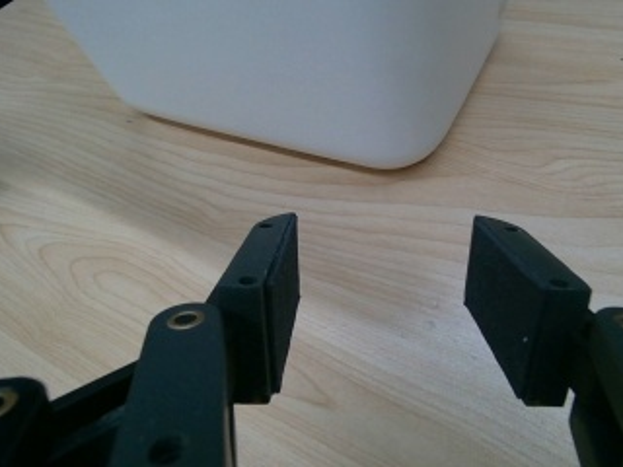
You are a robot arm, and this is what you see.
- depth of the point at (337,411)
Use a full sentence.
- Along the camera's viewing axis, the point at (337,411) is 16.7 cm out.
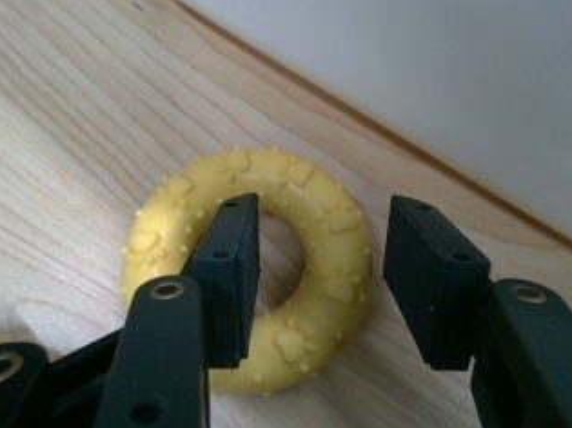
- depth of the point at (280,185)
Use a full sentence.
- Along the camera's viewing axis, the point at (280,185) is 9.9 cm out.
